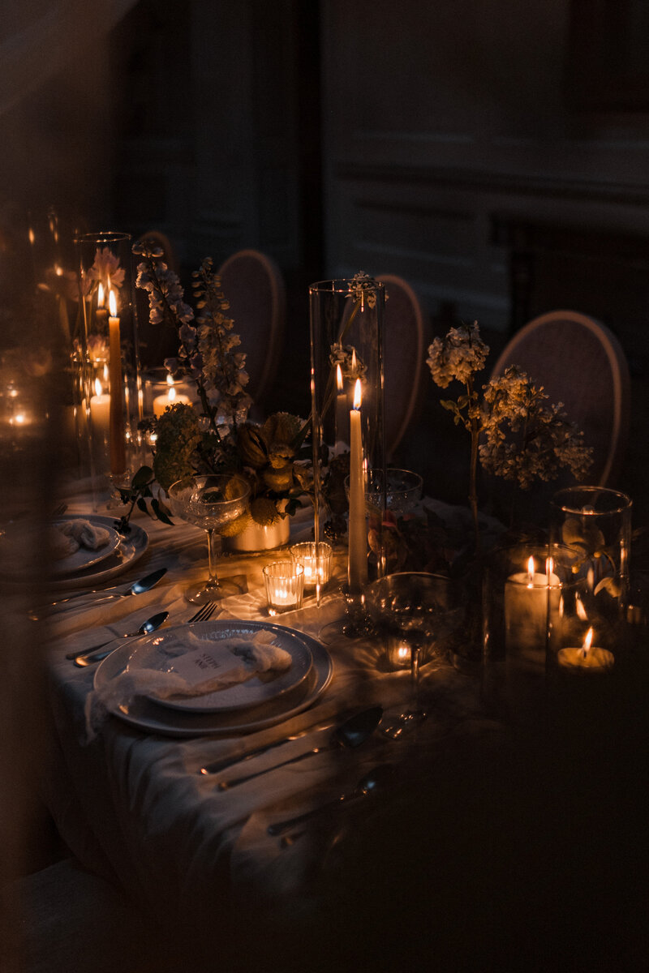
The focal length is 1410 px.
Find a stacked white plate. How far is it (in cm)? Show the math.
Location: (225, 701)
Endpoints: (94, 686), (330, 676)
Span in pixels = √((330 - 94)² + (686 - 676)²) = 236 px
Physical span ≈ 27.9 cm
Distance = focal length × physical span / span in pixels = 1410 × 27.9 / 236 = 166.7 cm
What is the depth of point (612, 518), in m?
1.70
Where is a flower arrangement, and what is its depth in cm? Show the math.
Location: (218, 402)
Endpoints: (145, 242), (262, 525)
Span in pixels = √((262 - 145)² + (525 - 242)²) = 306 px
Physical span ≈ 43.9 cm
Distance = focal length × physical span / span in pixels = 1410 × 43.9 / 306 = 202.3 cm
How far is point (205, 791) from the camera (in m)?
1.50
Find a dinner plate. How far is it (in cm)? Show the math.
Location: (219, 721)
Endpoints: (110, 709), (326, 687)
Span in pixels = √((326 - 110)² + (709 - 687)²) = 217 px
Physical span ≈ 25.1 cm
Distance = focal length × physical span / span in pixels = 1410 × 25.1 / 217 = 163.1 cm
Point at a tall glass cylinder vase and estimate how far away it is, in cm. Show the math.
Location: (347, 402)
Endpoints: (345, 279), (353, 592)
Span in pixels = √((353 - 345)² + (592 - 279)²) = 313 px
Physical span ≈ 39.5 cm
Distance = focal length × physical span / span in pixels = 1410 × 39.5 / 313 = 177.9 cm
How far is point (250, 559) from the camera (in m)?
2.09
